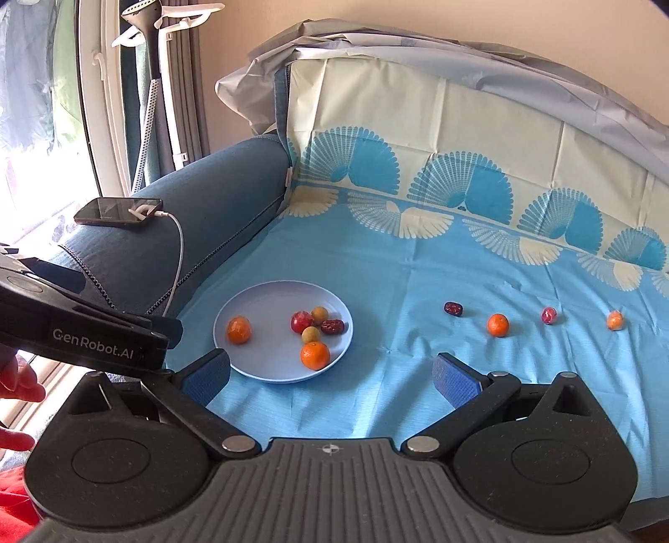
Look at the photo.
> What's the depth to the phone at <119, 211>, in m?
0.411 meters
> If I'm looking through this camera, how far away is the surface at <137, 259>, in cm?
38.9 centimeters
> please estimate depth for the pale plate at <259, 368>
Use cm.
39.8 centimeters
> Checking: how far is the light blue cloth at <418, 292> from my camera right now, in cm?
54.2 centimeters
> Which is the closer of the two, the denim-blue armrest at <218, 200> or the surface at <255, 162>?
the denim-blue armrest at <218, 200>
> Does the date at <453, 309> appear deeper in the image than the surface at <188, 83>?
nope
